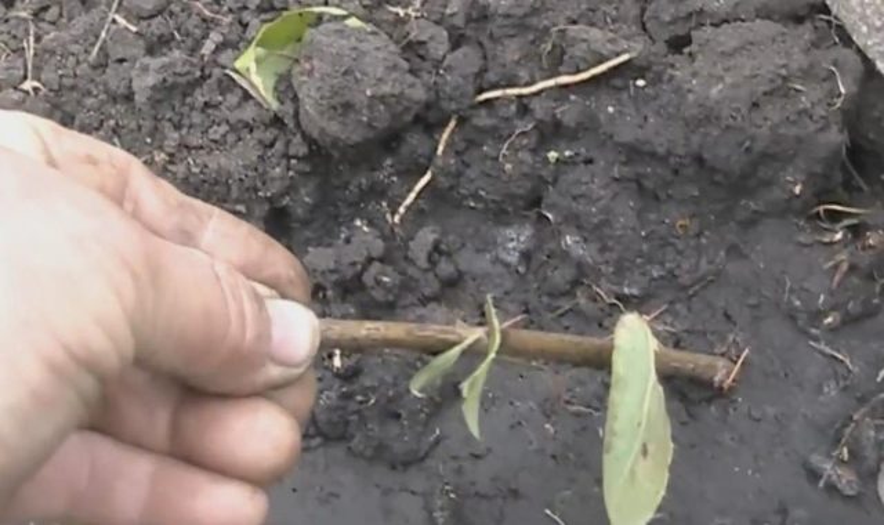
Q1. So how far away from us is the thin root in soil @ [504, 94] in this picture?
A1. 0.535 metres.

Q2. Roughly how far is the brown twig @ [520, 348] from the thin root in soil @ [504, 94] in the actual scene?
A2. 0.086 metres.

